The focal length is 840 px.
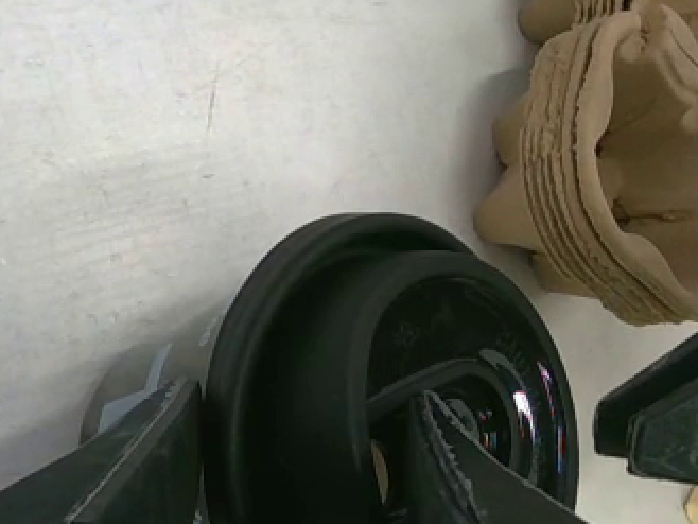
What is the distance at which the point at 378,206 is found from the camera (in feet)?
0.950

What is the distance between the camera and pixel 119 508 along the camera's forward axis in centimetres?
9.3

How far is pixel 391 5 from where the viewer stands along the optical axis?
31.4 centimetres

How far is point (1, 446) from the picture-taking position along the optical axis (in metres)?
0.192

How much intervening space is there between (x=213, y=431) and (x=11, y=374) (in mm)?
88

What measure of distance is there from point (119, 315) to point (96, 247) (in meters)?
0.019

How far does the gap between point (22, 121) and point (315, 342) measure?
0.393ft

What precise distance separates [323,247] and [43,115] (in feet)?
0.350

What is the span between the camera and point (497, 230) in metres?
0.310

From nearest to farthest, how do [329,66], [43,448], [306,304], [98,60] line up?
[306,304] → [43,448] → [98,60] → [329,66]

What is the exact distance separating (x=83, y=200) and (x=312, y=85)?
0.311 ft

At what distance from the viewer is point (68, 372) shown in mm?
206

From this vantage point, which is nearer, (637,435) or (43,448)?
(637,435)

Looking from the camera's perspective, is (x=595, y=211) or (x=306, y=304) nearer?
(x=306, y=304)

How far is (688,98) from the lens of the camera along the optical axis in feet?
1.063

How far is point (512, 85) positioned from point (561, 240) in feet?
0.334

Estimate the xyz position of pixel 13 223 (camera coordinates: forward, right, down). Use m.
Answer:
(0.204, -0.083, -0.009)

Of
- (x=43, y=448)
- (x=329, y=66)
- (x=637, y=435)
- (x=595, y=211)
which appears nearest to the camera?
(x=637, y=435)

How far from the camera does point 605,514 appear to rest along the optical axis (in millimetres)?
349

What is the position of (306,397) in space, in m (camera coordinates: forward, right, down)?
(0.129, -0.007, 0.021)

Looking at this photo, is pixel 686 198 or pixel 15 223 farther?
pixel 686 198

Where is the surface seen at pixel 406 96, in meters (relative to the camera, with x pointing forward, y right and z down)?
(0.310, 0.021, -0.060)

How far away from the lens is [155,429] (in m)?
0.117
